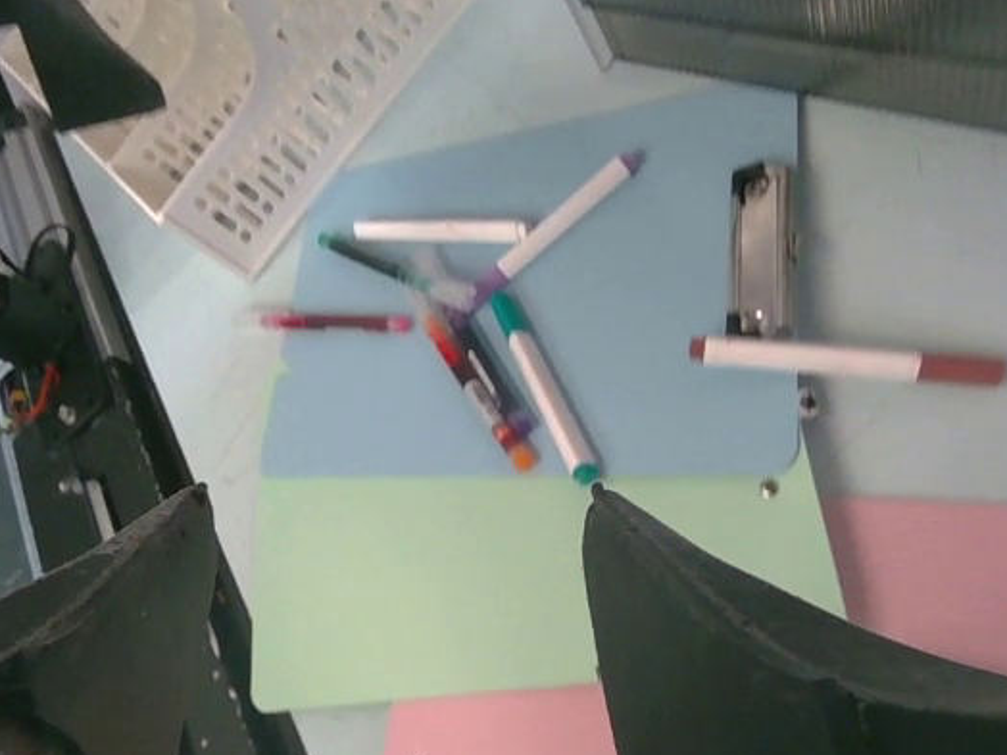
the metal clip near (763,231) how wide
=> I'd estimate 1.1 inches.
